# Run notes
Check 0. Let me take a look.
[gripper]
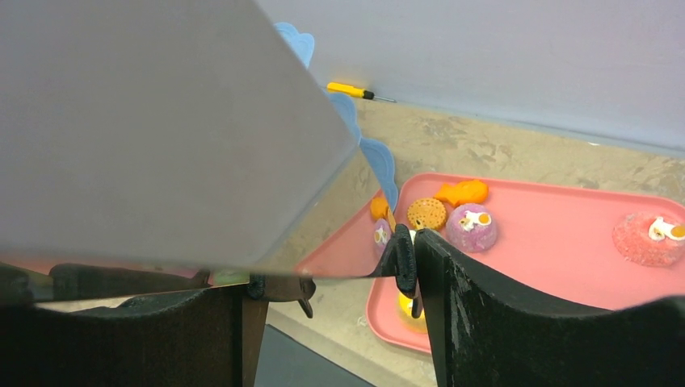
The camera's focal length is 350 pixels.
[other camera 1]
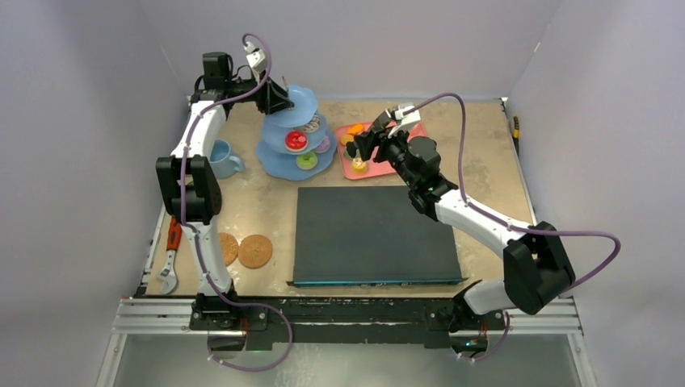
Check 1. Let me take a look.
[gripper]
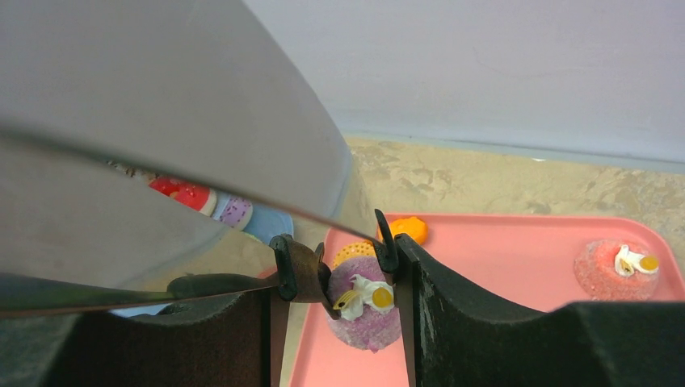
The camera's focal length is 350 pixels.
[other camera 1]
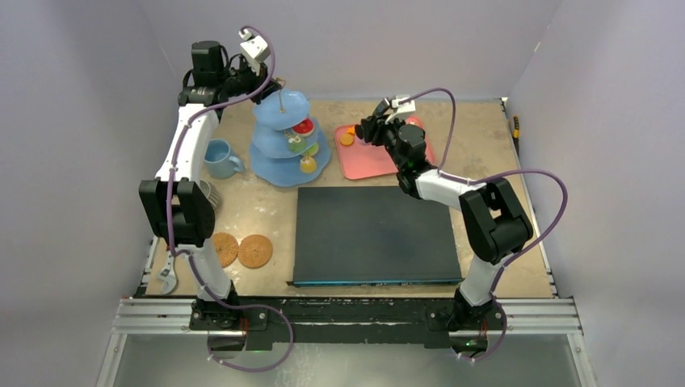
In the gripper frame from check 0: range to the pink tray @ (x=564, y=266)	360 millimeters
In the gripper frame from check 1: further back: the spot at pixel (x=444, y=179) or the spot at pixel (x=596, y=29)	The spot at pixel (x=444, y=179)
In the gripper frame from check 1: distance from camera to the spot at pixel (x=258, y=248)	115 millimeters
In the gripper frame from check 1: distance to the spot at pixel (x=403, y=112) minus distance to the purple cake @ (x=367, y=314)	313 millimeters
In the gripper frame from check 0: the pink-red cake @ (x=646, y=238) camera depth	332 millimeters
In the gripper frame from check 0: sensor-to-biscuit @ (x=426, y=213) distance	420 millimeters
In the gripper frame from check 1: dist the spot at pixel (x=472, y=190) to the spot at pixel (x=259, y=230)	233 millimeters
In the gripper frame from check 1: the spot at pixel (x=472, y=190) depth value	380 millimeters
